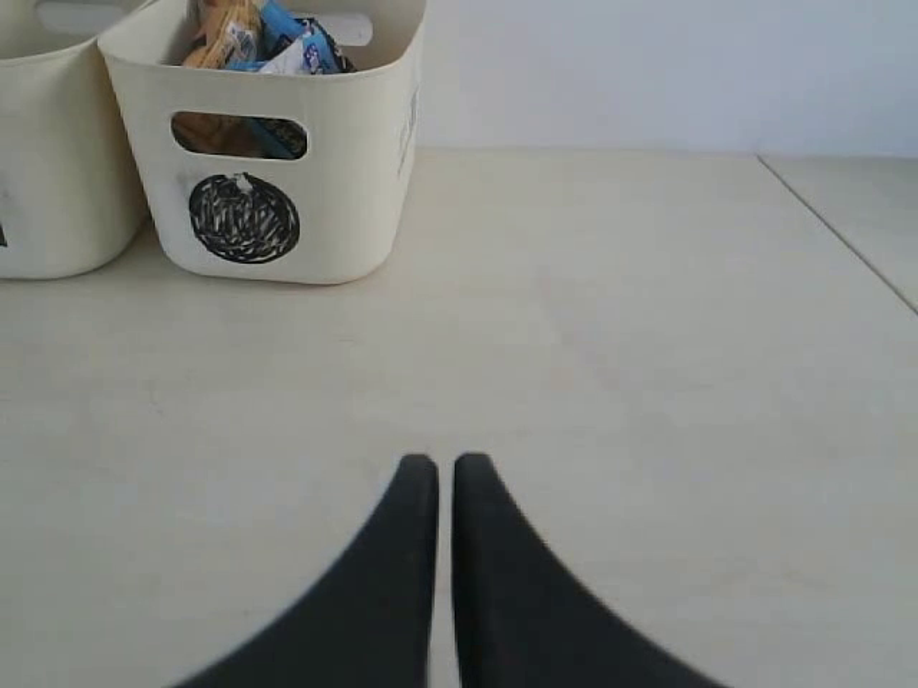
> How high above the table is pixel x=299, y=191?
8cm
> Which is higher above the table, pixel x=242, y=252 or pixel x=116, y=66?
pixel x=116, y=66
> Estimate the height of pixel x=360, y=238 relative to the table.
4cm
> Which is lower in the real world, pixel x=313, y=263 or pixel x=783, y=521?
pixel x=783, y=521
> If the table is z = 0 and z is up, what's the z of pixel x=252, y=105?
13cm
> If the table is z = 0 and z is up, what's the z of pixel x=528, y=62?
8cm
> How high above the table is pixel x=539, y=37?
11cm
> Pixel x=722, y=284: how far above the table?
0cm
